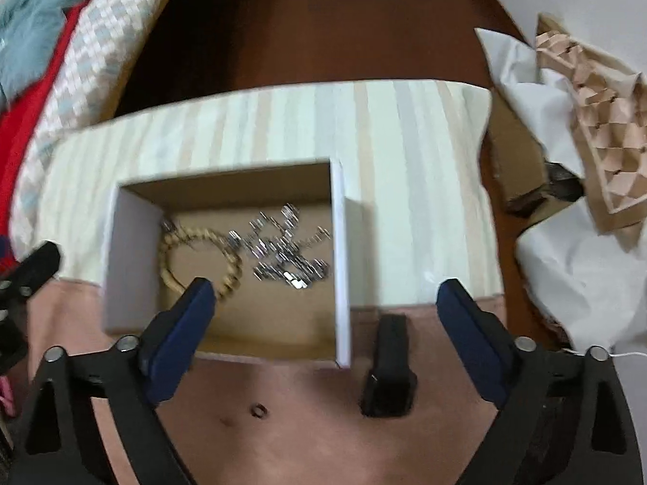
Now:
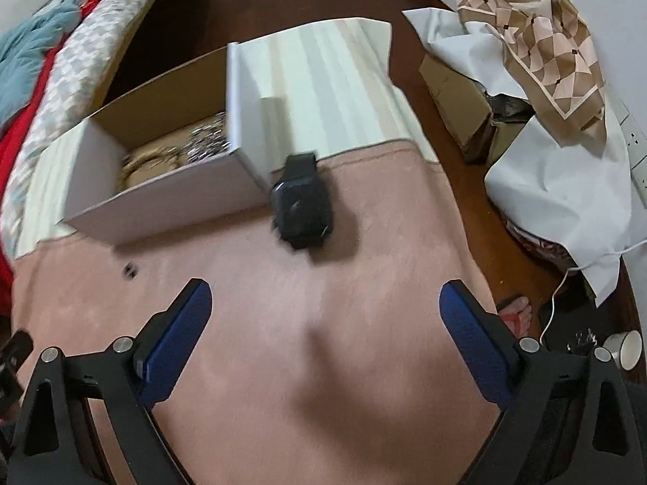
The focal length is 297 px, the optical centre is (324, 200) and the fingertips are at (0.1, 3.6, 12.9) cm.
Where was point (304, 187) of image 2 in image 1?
[398, 380]
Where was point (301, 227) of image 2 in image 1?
[385, 411]
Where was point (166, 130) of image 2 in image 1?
[219, 203]
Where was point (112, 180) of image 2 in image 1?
[153, 256]
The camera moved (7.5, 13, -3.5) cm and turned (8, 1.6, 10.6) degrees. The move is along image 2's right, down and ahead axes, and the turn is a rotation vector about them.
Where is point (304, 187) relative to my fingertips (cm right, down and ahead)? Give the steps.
Same point in image 1: (398, 380)
Lens distortion: too large to triangulate
Estimated depth ≈ 16.8 cm
Right of the camera = (x - centre x) × depth / focal length = (304 - 324) × 16.8 / 297 = -1.1 cm
Down from the camera = (y - centre y) × depth / focal length = (187 - 200) × 16.8 / 297 = -0.7 cm
Offset = (right, down, depth) - fingertips = (-1.1, -0.7, 16.8) - (0.1, 3.6, 12.9) = (-1.2, -4.3, 3.9) cm
Would closing now pinch that exact spot? no
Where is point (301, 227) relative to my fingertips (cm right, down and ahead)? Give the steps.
Same point in image 1: (385, 411)
Lens distortion: too large to triangulate
Estimated depth ≈ 16.5 cm
Right of the camera = (x - centre x) × depth / focal length = (301 - 324) × 16.5 / 297 = -1.3 cm
Down from the camera = (y - centre y) × depth / focal length = (227 - 200) × 16.5 / 297 = 1.5 cm
Offset = (right, down, depth) - fingertips = (-1.3, 1.5, 16.5) - (0.1, 3.6, 12.9) = (-1.4, -2.1, 3.6) cm
Would closing now pinch that exact spot? no
